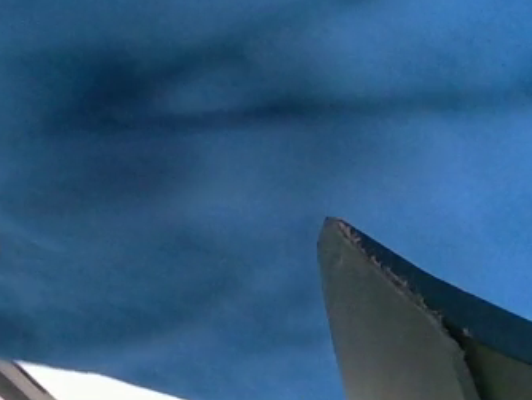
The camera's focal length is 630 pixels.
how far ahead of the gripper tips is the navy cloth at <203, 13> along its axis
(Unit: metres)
The approach depth from the fingertips to the navy cloth at <203, 13> is about 0.043 m.

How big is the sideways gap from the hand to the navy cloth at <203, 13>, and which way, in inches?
Seen from the wrist camera, the navy cloth at <203, 13> is offset from the fingertips by 0.5 in to the right.

